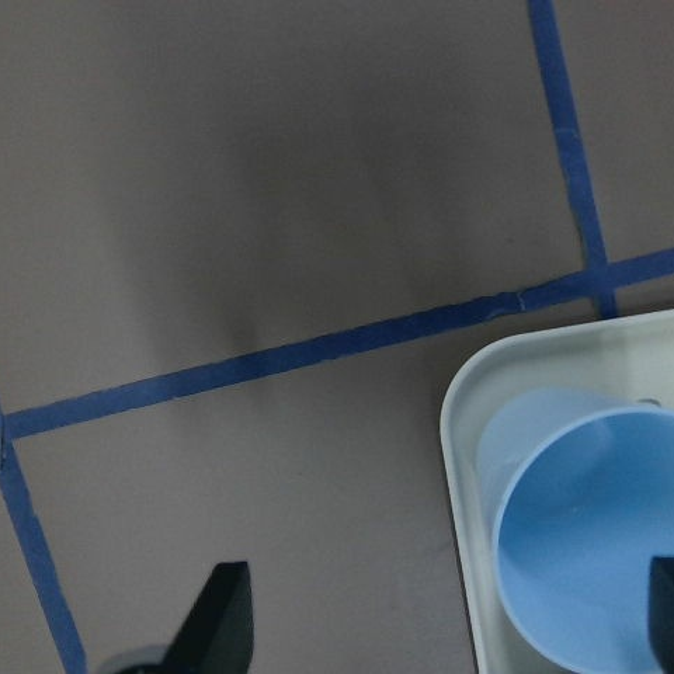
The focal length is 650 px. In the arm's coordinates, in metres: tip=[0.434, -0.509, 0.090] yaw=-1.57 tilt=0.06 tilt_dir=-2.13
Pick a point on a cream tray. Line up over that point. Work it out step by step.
Cream tray: at (459, 464)
Spot straight below the gripper: (416, 456)
Gap right in the picture ≈ 0.016 m
Gap up in the picture ≈ -0.002 m
Picture right, in the arm's axes = (cos(yaw), sin(yaw)) = (cos(-1.57), sin(-1.57)) = (0.001, -1.000)
Picture up, in the arm's axes = (-sin(yaw), cos(yaw)) = (1.000, 0.001)
Move = gap right * picture right + gap up * picture up = 0.016 * (0.001, -1.000) + (-0.002) * (1.000, 0.001) = (-0.002, -0.016) m
Target = tip + move = (0.434, -0.509) + (-0.002, -0.016) = (0.432, -0.525) m
Length of the move = sqrt((-0.002)^2 + (-0.016)^2) = 0.016 m
Lined up already (within 0.02 m)? 0.016 < 0.02, so yes
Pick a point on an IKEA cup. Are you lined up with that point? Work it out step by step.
IKEA cup: at (626, 545)
Spot straight below the gripper: (416, 456)
Gap right in the picture ≈ 0.077 m
Gap up in the picture ≈ -0.031 m
Picture right, in the arm's axes = (cos(yaw), sin(yaw)) = (cos(-1.57), sin(-1.57)) = (0.001, -1.000)
Picture up, in the arm's axes = (-sin(yaw), cos(yaw)) = (1.000, 0.001)
Move = gap right * picture right + gap up * picture up = 0.077 * (0.001, -1.000) + (-0.031) * (1.000, 0.001) = (-0.031, -0.077) m
Target = tip + move = (0.434, -0.509) + (-0.031, -0.077) = (0.403, -0.586) m
Length of the move = sqrt((-0.031)^2 + (-0.077)^2) = 0.083 m
Lined up (within 0.02 m)? 0.083 >= 0.02, so no
